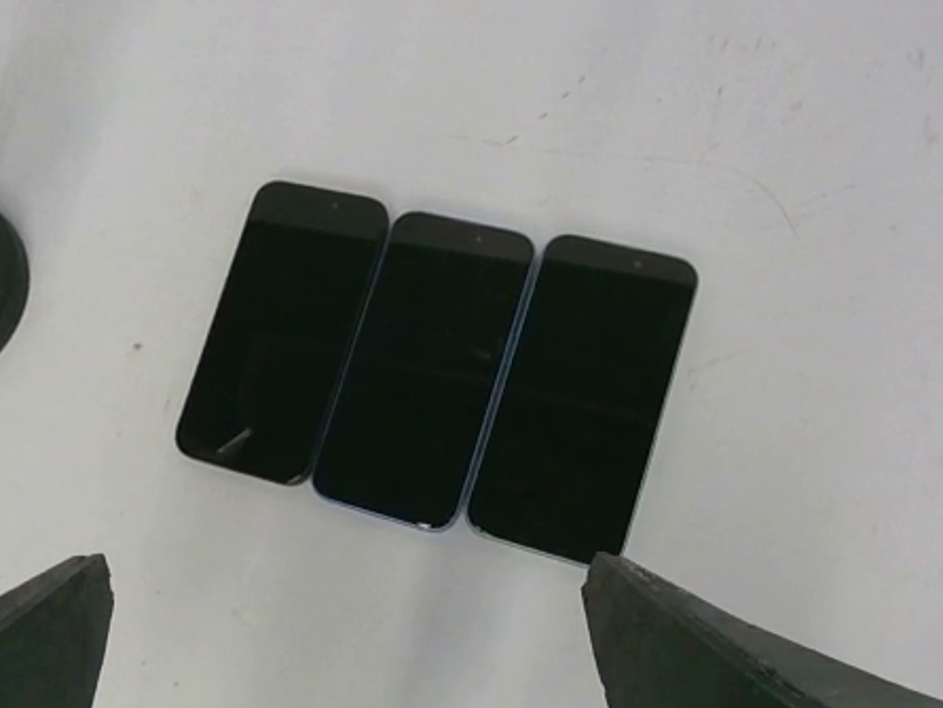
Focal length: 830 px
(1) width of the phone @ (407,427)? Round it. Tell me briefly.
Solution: I'd put it at 7 cm.
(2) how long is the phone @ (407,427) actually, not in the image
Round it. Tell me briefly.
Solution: 15 cm.
